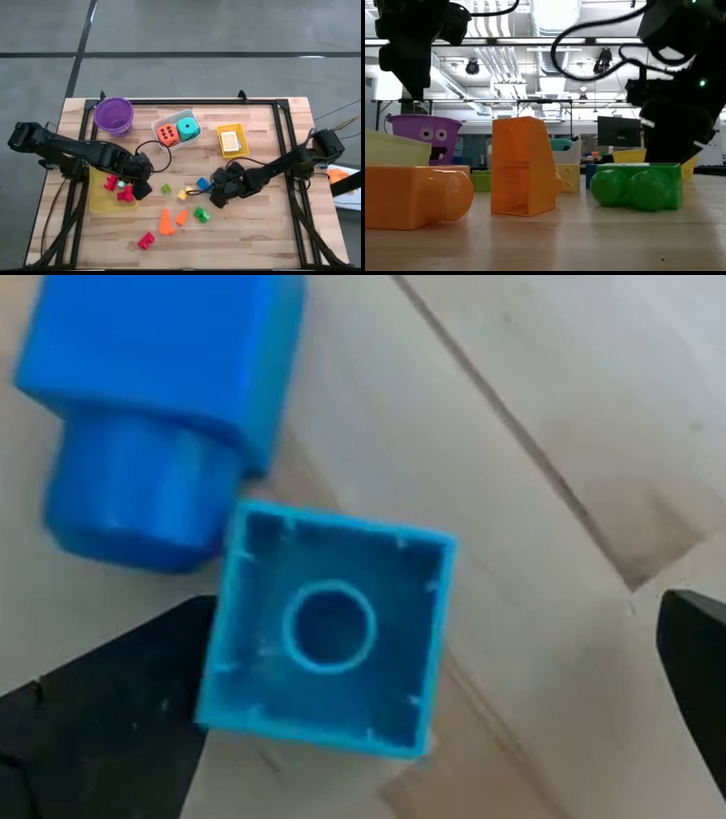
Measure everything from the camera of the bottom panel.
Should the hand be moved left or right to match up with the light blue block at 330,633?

left

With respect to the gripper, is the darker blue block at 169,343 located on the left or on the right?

left

